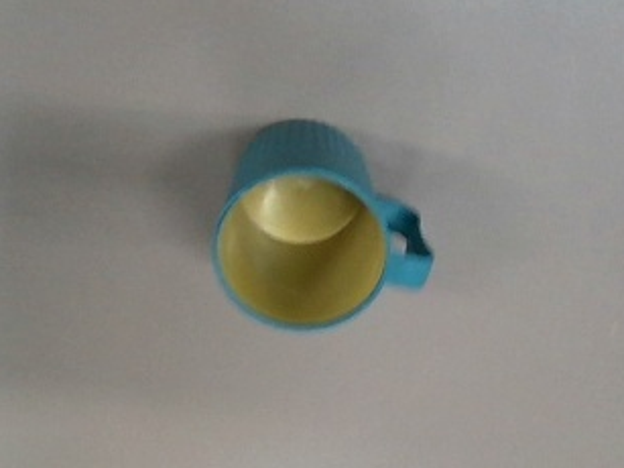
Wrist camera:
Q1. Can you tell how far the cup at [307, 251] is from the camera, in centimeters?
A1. Roughly 44.8 centimeters

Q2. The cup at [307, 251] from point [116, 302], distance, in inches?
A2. Roughly 4.9 inches

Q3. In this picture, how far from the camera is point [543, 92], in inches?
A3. Roughly 16.7 inches

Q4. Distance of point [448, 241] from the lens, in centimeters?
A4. Roughly 46.0 centimeters

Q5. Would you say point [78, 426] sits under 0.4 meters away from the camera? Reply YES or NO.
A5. NO

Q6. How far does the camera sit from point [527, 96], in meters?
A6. Roughly 0.426 meters

